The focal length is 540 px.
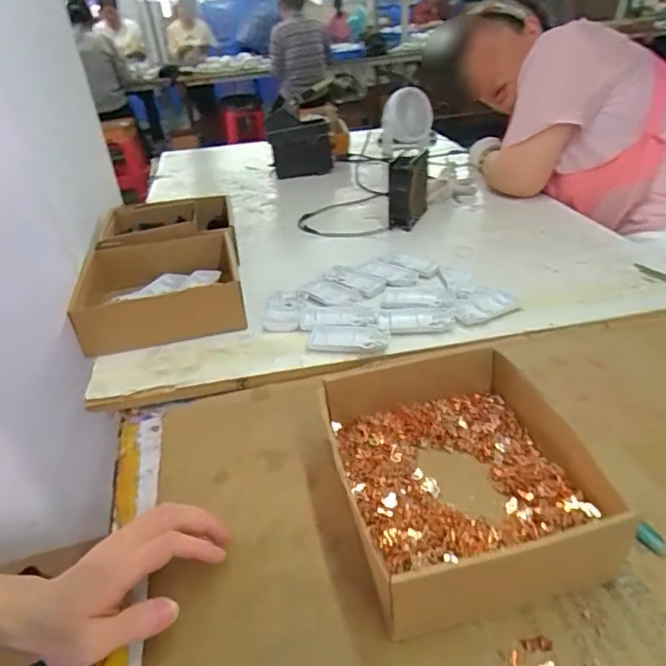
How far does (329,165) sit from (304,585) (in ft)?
3.369

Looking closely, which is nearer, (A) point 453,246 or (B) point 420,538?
(B) point 420,538

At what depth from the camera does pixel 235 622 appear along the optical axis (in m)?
0.386

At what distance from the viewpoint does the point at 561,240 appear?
885mm

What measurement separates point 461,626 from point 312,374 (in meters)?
0.310

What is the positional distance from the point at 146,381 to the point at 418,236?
1.744ft

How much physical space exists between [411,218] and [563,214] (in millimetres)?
281

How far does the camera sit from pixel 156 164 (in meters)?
1.398

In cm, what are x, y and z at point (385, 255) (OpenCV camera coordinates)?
(8.3, -12.3, 84.9)

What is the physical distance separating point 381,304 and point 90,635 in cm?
49.1

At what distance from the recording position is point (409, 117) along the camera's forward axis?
4.326ft

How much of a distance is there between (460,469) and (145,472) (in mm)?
303

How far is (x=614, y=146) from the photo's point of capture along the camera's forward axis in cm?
94.9

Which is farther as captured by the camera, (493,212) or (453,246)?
(493,212)

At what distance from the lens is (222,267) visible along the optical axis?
0.820 metres

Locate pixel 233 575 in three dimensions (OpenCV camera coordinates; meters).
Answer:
(-0.078, 0.189, 0.417)

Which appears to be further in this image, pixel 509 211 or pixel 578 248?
pixel 509 211

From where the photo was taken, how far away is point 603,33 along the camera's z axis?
38.33 inches

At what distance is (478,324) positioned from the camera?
670 mm

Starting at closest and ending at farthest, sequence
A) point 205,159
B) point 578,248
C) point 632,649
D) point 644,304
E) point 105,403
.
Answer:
point 632,649 → point 105,403 → point 644,304 → point 578,248 → point 205,159

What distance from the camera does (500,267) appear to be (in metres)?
0.803

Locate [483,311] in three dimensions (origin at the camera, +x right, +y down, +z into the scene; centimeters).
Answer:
(19.4, -2.8, 68.9)

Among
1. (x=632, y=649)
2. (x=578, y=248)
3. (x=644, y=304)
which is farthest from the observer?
(x=578, y=248)
